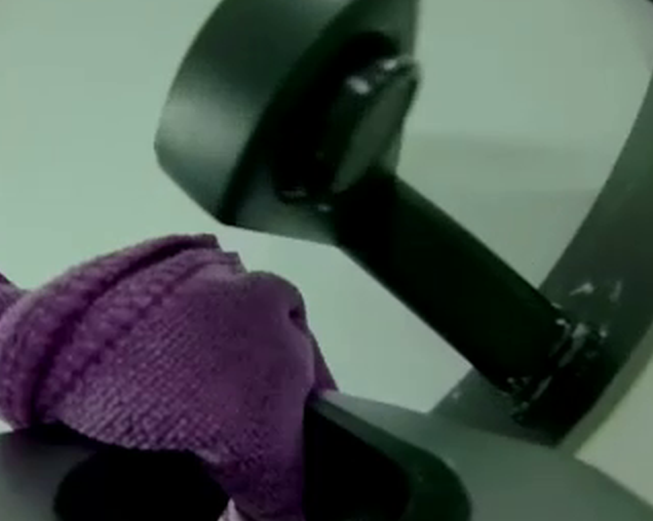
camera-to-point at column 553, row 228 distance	0.187 meters.
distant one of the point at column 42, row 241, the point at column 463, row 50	The point at column 42, row 241.
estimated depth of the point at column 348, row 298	0.207 meters.
